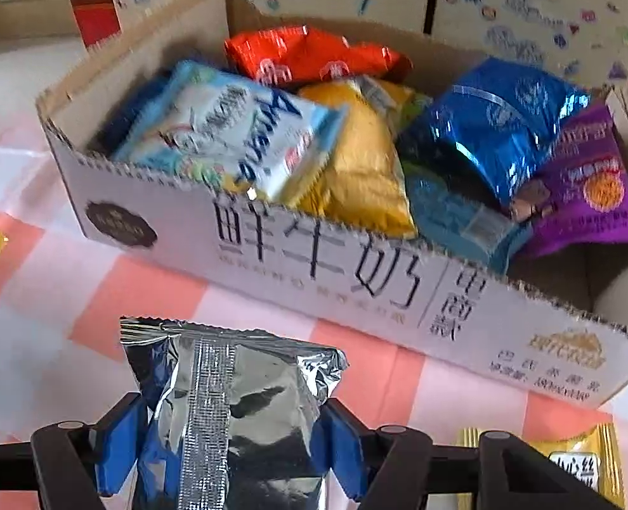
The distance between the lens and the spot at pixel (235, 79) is 210 mm.
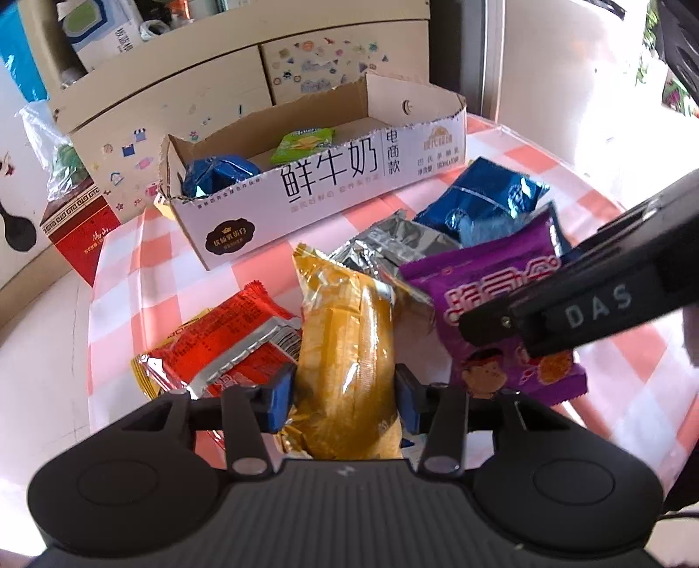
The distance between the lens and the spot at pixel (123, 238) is 343 mm.
